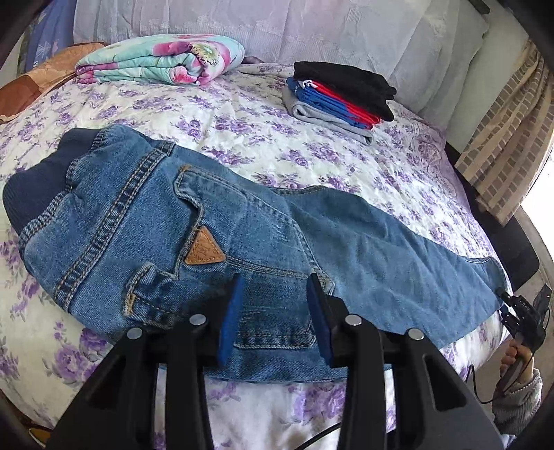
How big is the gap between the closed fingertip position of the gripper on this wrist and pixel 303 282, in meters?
0.021

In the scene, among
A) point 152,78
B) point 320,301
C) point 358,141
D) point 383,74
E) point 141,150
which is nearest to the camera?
point 320,301

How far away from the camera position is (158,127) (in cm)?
21.2

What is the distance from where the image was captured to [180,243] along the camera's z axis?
113 millimetres

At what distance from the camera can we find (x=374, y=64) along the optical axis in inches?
23.10

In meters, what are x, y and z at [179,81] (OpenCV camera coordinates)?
(-0.208, -0.319, 0.349)

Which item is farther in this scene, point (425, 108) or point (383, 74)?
point (425, 108)

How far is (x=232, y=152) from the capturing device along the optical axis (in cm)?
25.3

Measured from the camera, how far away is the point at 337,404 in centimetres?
9.7

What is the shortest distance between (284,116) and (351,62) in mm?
521

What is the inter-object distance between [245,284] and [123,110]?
0.322 metres

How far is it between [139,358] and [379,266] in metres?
0.187

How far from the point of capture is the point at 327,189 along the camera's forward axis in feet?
0.689

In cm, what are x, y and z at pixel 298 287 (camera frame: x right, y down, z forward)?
(1.6, 3.9, 13.5)

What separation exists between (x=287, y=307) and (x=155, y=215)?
0.313 feet

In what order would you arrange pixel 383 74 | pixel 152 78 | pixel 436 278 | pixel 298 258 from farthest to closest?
pixel 383 74, pixel 152 78, pixel 436 278, pixel 298 258

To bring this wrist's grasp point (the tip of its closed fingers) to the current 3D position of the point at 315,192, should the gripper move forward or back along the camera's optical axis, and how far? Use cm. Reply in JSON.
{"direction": "forward", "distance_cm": 7.5}

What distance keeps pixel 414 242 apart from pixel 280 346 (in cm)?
20.0

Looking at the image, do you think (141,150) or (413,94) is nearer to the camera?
(141,150)

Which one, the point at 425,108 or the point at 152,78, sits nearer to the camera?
the point at 152,78

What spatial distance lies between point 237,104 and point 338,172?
242 millimetres

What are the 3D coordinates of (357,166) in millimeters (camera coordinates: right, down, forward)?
(149, -111, 354)

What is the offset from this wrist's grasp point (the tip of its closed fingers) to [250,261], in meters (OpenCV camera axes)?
(-0.016, -0.013, 0.004)

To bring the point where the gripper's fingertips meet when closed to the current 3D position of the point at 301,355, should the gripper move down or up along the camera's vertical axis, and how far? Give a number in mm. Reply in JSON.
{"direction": "down", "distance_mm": 38}

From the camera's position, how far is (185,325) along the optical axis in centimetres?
7.0

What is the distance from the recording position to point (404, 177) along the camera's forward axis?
43.1cm

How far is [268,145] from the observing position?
29.2cm
